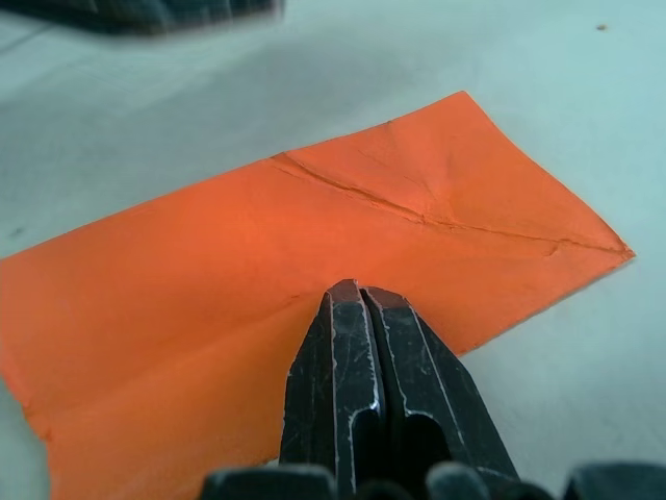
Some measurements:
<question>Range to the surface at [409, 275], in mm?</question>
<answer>105 mm</answer>
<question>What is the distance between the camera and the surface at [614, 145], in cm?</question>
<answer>12.0 cm</answer>
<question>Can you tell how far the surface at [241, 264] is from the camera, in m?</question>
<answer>0.111 m</answer>
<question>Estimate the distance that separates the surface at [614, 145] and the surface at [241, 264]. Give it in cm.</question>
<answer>11.5 cm</answer>
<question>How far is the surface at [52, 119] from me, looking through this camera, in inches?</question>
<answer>6.2 in</answer>
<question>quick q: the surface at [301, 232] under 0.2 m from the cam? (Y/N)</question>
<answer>Y</answer>
